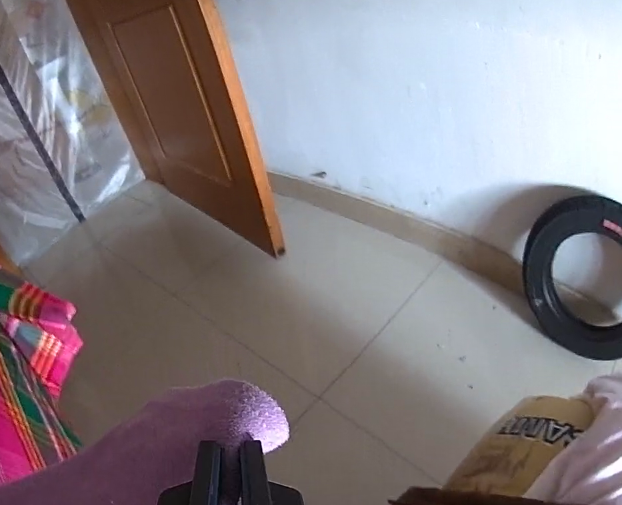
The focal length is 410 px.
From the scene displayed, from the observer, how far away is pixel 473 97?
0.895 metres

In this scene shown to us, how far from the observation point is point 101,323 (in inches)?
48.14

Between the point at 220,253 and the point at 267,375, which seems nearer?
the point at 267,375

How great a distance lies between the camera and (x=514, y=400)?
0.854 meters

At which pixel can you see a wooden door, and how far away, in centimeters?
(168, 74), 115.6 centimeters

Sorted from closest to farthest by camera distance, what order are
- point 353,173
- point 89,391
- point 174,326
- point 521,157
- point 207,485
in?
point 207,485, point 521,157, point 89,391, point 174,326, point 353,173

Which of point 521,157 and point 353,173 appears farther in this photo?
point 353,173

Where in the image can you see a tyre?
(594, 273)

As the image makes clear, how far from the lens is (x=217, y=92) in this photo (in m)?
1.010

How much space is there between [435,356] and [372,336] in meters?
0.175

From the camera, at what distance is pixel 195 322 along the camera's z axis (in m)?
1.167

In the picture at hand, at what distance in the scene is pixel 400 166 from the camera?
119.4 cm

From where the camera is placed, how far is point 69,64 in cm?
149.8

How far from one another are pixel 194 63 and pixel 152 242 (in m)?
0.777

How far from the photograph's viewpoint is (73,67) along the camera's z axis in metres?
1.518

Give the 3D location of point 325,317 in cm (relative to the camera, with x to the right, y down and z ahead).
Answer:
(4.1, 17.6, 111.7)

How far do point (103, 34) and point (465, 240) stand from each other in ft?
4.822

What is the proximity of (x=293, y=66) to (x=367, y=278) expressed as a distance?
27.11 inches

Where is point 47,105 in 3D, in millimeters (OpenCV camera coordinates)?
(-1103, -728, 1482)
